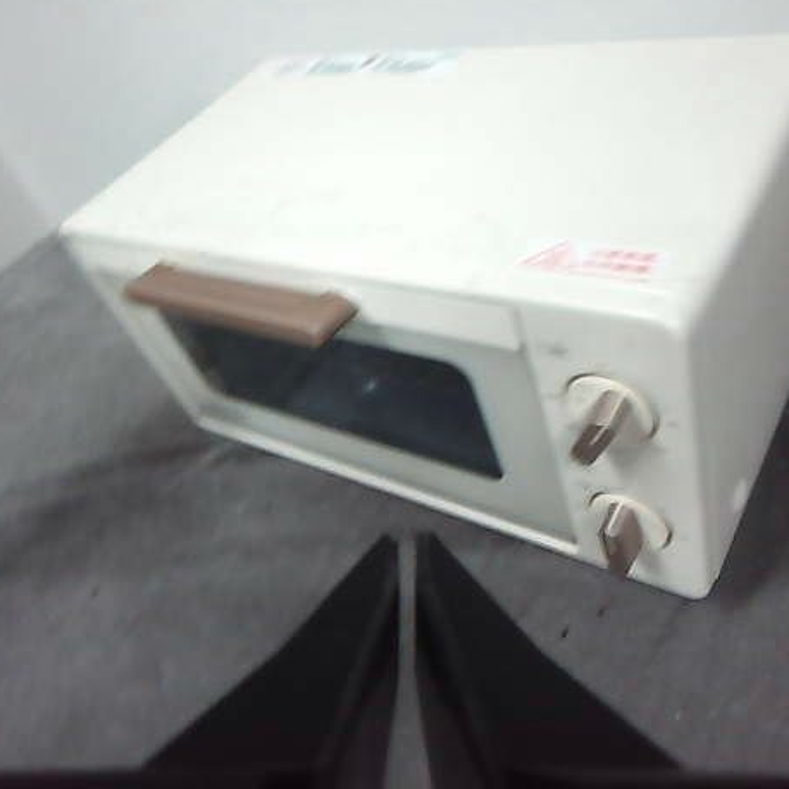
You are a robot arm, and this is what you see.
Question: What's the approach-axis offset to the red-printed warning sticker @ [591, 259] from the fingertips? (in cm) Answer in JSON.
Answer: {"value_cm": 17.6}

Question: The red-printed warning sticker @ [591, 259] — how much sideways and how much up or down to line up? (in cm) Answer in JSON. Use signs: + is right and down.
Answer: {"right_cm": 6.8, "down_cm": -0.8}

